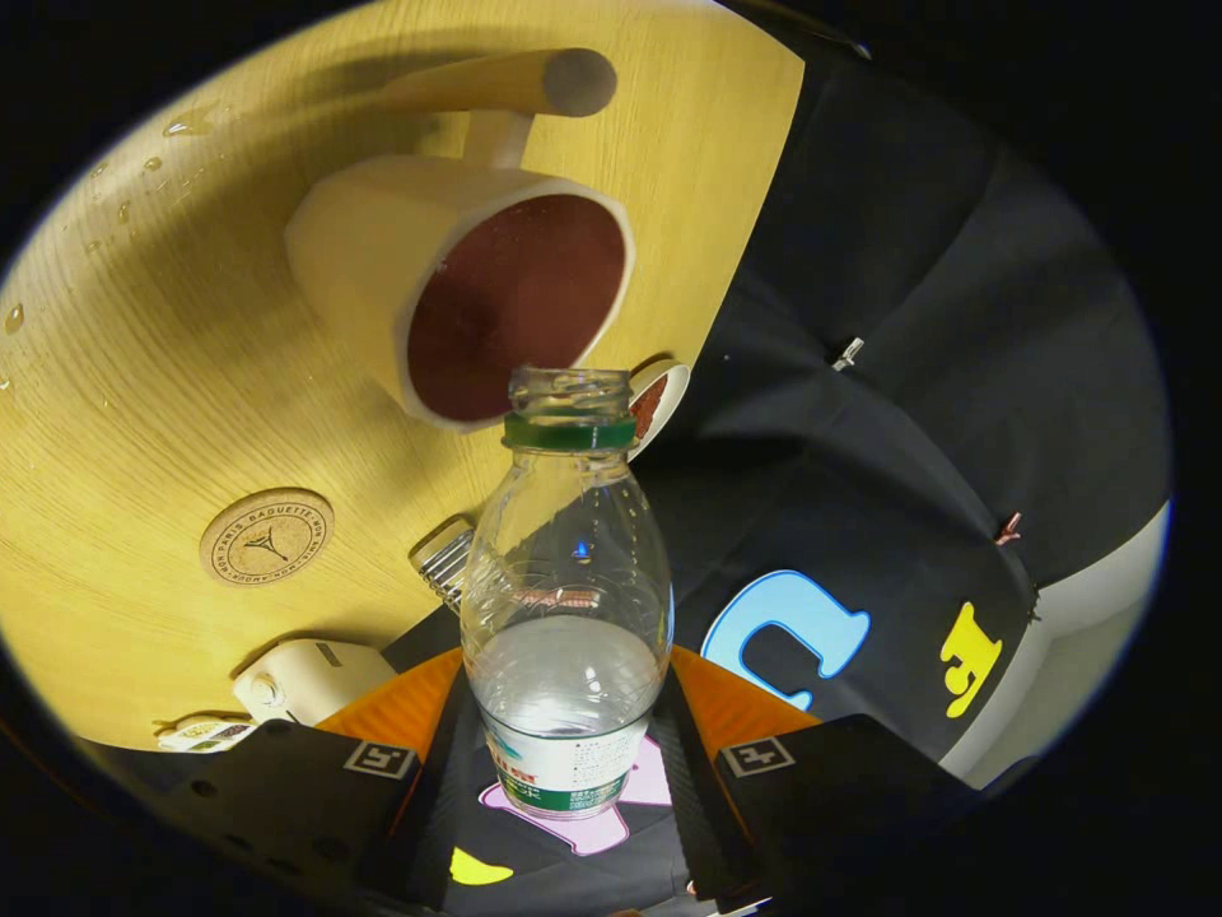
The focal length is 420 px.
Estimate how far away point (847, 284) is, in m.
0.643
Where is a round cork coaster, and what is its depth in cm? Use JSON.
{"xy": [273, 526], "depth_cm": 23.0}
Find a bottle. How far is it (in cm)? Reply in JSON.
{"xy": [567, 594], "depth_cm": 9.6}
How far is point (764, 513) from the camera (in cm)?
67.7
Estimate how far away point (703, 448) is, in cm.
74.3
